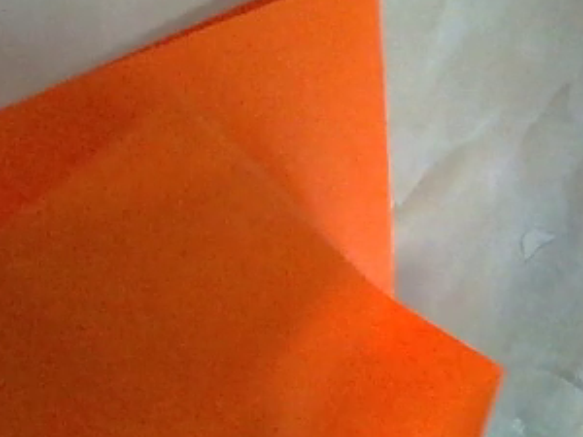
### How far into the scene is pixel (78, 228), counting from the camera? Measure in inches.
Roughly 2.5 inches.

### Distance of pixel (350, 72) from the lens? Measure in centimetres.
Close to 8.7 centimetres.

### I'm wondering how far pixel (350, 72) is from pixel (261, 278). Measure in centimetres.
Approximately 2.5 centimetres.

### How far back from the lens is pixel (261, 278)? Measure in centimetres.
About 8.2 centimetres.

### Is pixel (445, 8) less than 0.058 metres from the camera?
nope

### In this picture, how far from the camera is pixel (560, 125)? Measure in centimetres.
About 14.3 centimetres from the camera.

